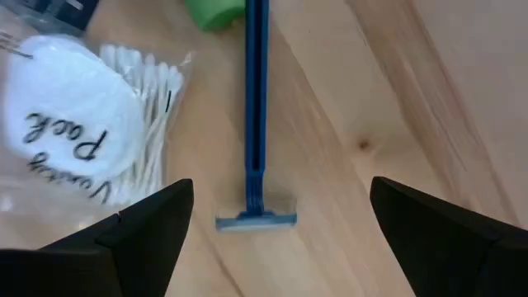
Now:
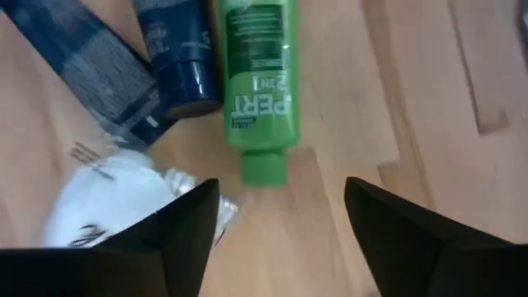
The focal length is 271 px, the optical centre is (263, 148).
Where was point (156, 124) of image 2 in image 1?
[80, 6]
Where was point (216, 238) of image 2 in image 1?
[176, 115]
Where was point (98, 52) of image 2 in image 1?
out of view
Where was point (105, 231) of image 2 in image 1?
[48, 120]
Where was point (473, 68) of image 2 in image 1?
out of view
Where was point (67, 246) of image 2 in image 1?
[20, 145]
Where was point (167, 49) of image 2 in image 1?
out of view
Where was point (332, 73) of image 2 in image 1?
out of view
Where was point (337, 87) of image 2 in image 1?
out of view
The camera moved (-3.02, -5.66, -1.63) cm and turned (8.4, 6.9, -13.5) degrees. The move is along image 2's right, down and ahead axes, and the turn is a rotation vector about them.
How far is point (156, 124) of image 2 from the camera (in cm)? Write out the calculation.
Same point in image 1: (80, 6)
Lens distortion: small
Without the rotation = (80, 6) rotated by (-8.4, -6.9, 13.5) degrees = (81, 2)
Disparity in y = 2 - 124 = -122 px
Pixels from centre = 2 - 148 = -146 px
Depth = (focal length * move down - pixels from centre * move ahead) / disparity = (271 * (-5.66) - (-146) * (-1.63)) / (-122) = (-1533.86 - 237.98) / (-122) = -1771.84 / (-122) = 14.5 cm
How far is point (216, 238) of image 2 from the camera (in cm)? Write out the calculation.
Same point in image 1: (176, 115)
Lens distortion: small
Without the rotation = (176, 115) rotated by (-8.4, -6.9, 13.5) degrees = (146, 130)
Disparity in y = 130 - 238 = -108 px
Pixels from centre = 130 - 148 = -18 px
Depth = (focal length * move down - pixels from centre * move ahead) / disparity = (271 * (-5.66) - (-18) * (-1.63)) / (-108) = (-1533.86 - 29.34) / (-108) = -1563.2 / (-108) = 14.5 cm
